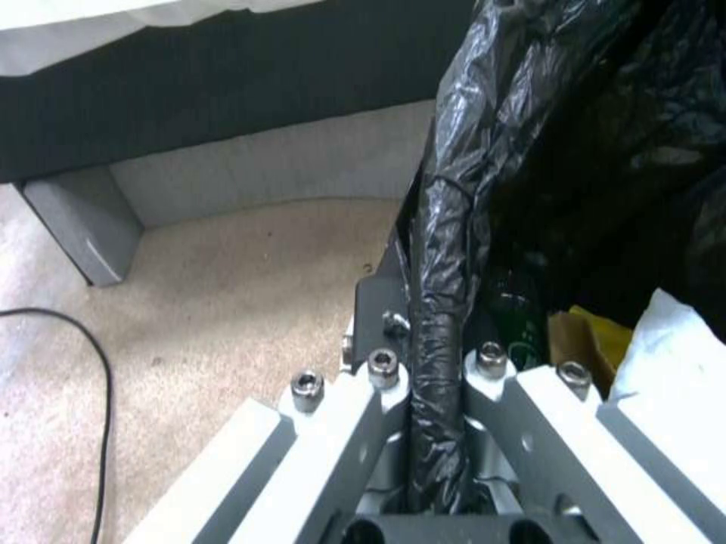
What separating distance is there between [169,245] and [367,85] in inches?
17.10

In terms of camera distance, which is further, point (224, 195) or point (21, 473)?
point (224, 195)

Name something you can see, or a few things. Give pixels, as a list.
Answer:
- green bottle (521, 332)

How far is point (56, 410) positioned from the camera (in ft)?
1.679

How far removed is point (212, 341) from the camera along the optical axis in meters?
0.540

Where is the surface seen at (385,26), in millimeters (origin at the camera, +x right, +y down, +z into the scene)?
(27, -221, 432)

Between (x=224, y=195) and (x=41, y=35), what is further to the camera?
(x=224, y=195)

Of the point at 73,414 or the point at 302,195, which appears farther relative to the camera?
the point at 302,195

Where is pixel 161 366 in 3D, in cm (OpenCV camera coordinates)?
(-29.0, 9.8, 52.7)

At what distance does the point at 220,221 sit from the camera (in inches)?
27.07

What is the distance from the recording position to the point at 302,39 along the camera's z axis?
1.411 ft

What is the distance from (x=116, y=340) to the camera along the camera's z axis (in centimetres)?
56.6

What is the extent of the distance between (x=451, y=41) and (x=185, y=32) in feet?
1.014

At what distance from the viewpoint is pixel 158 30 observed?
1.292 ft

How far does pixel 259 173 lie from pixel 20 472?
0.447m

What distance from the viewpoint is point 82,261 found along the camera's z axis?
0.587 m

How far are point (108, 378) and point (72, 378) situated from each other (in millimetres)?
61

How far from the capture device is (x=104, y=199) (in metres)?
0.600
